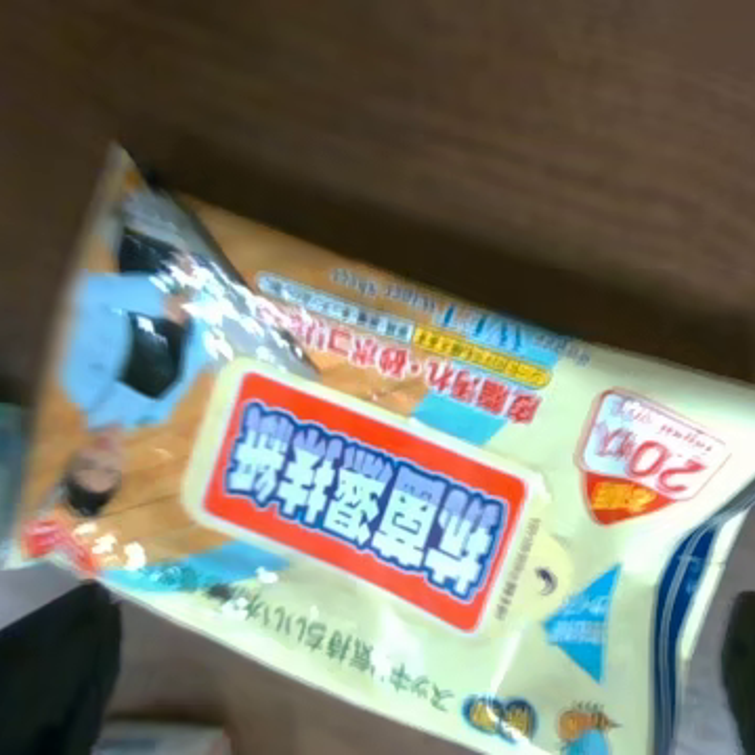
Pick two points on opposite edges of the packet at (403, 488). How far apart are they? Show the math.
Real span ≈ 20.0 cm
Opposite edges: (51, 361), (710, 599)
Span in the image = √((710 − 51)² + (599 − 361)²) = 701 px
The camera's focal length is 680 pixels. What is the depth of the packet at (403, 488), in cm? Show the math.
Depth = focal length × real span / span in the image = 680 × 20.0 / 701 = 19.4 cm
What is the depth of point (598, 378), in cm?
17.3
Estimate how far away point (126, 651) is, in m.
0.23
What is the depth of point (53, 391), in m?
0.20
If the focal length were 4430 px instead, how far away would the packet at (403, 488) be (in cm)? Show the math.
Depth = focal length × real span / span in the image = 4430 × 20.0 / 701 = 126.4 cm
